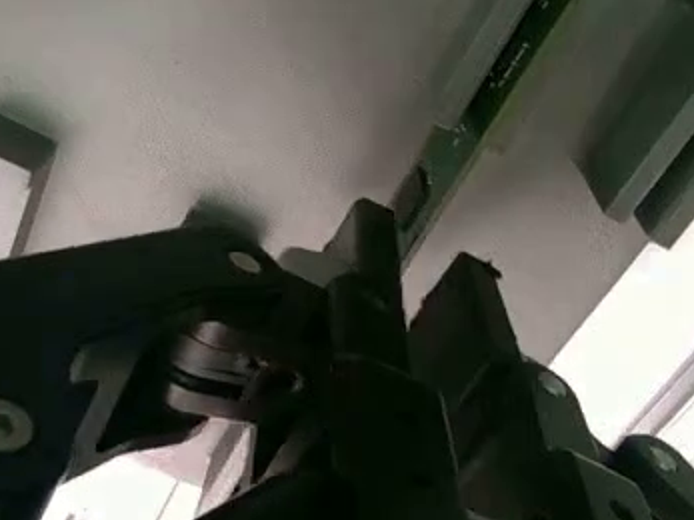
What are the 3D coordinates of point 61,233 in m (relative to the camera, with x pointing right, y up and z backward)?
(-0.062, 0.006, -0.175)

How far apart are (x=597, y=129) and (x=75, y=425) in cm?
11.9

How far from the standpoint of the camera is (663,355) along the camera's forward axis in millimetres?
190

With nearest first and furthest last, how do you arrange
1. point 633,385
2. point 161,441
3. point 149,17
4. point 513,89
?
1. point 161,441
2. point 513,89
3. point 149,17
4. point 633,385

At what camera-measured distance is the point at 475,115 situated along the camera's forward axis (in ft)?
0.475

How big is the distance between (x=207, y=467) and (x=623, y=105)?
0.428 feet

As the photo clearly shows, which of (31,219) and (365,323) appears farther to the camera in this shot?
(31,219)

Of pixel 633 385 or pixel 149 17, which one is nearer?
pixel 149 17

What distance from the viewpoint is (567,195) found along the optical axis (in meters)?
0.165

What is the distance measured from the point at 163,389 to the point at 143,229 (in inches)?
2.91

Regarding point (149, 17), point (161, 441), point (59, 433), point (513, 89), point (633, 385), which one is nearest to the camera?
point (59, 433)

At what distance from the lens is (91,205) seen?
0.171 m

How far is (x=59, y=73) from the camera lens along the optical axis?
0.521ft

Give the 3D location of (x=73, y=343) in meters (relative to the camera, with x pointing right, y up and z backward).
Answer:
(-0.029, -0.009, -0.085)

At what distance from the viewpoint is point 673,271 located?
17.9cm

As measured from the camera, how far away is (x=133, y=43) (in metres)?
0.155

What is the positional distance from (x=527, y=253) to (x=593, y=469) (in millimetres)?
80

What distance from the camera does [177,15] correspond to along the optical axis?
0.499ft

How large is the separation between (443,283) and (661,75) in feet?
0.182

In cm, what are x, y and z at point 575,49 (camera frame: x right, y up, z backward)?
(4.3, 4.0, -15.1)

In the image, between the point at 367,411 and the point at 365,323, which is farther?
the point at 365,323

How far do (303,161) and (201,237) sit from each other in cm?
5.2

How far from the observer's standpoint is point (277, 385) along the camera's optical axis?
0.113 metres
